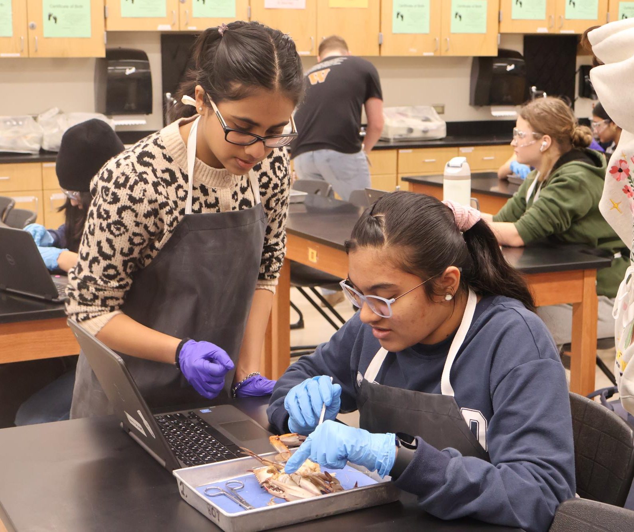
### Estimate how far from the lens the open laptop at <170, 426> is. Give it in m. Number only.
2.20

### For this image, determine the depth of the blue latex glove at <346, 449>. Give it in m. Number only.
1.89

